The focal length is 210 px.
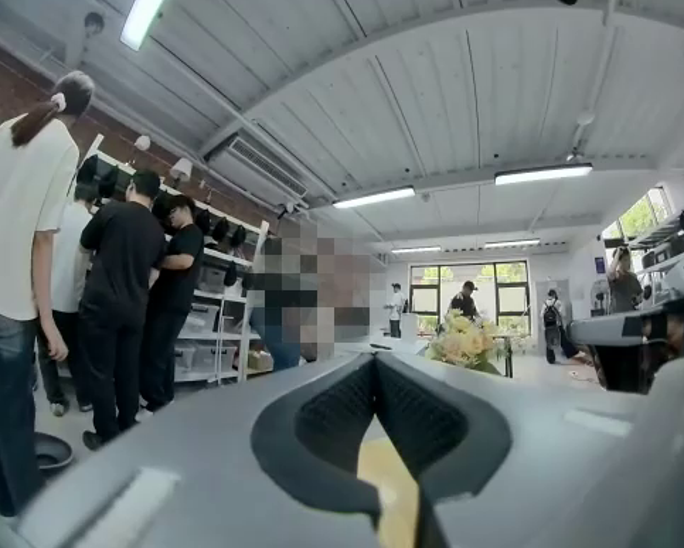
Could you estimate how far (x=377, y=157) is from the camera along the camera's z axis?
2448mm

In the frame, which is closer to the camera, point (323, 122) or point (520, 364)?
point (323, 122)

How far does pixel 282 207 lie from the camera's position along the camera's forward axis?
3420mm

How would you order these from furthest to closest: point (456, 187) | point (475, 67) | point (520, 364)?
point (520, 364) > point (456, 187) > point (475, 67)

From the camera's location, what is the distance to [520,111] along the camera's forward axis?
1267 millimetres

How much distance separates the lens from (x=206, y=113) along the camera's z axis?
187.0 cm

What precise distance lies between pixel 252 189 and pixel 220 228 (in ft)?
3.744

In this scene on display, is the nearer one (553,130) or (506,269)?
(553,130)

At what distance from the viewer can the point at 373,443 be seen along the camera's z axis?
0.454m

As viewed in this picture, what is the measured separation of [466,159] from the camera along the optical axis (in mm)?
2138

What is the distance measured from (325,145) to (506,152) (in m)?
2.260

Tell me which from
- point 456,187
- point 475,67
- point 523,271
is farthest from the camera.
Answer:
point 523,271

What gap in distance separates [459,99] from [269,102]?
1773mm

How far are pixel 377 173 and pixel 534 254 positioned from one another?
16.309ft

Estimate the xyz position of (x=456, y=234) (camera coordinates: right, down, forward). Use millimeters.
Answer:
(2443, -823, 4063)

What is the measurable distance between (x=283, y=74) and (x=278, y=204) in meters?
2.127

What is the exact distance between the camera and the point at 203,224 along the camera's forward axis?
1.933m

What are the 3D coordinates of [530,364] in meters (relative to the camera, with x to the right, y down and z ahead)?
(3.723, 1.988, 3.215)

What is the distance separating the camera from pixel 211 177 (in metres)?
2.514

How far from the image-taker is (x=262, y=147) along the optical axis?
2.311 meters

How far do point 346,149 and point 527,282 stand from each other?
547.3 centimetres

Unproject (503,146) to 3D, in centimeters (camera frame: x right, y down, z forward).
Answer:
(185.5, -146.8, 176.8)

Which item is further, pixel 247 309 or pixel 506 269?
pixel 506 269
